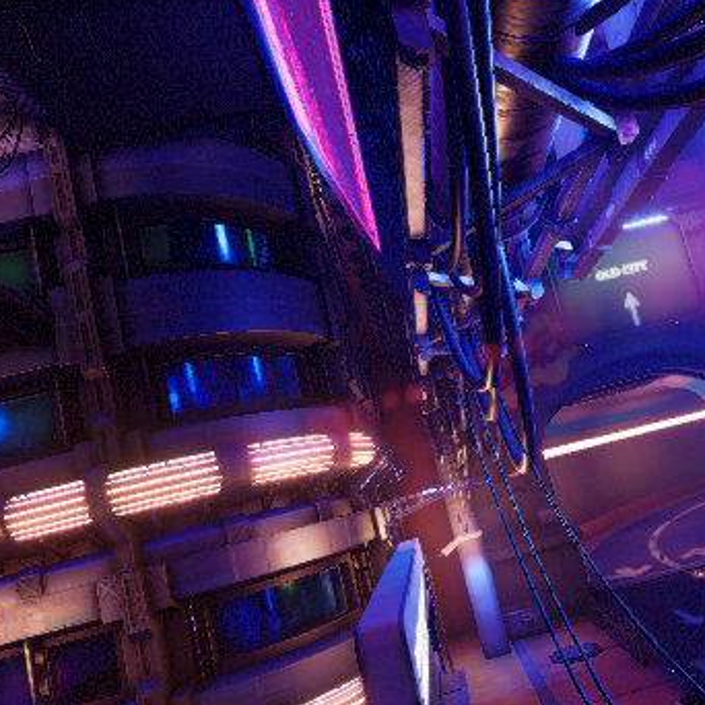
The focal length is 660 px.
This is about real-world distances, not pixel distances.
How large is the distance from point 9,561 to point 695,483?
71.0 metres

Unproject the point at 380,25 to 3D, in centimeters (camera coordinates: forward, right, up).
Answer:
(430, 21, 208)

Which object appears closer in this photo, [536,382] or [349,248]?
[349,248]

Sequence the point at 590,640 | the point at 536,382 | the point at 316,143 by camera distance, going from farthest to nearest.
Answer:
the point at 536,382 → the point at 590,640 → the point at 316,143

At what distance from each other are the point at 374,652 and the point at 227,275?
37.0 feet

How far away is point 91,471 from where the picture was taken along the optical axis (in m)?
12.0

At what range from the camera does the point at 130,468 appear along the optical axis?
12.5 m

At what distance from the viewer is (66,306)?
43.7 ft

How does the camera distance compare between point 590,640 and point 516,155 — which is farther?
point 590,640

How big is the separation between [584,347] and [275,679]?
26224mm

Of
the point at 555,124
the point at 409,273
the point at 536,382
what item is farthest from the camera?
the point at 536,382

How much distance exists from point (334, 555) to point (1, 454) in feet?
22.0

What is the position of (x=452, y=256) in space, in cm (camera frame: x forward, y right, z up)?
(687, 108, 100)

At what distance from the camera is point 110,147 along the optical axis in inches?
531

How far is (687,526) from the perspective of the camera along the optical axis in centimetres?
4775

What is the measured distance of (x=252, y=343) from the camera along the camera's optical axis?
14.2 meters

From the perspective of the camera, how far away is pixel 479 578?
92.8 ft

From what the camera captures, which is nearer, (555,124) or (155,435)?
(555,124)

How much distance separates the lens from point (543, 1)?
14.6ft

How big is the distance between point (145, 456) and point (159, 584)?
2277 millimetres

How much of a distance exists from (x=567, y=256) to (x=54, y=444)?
1032cm

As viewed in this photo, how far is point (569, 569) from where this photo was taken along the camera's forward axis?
31004 millimetres

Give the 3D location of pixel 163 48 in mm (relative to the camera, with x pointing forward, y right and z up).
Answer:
(11388, -2927, 4874)
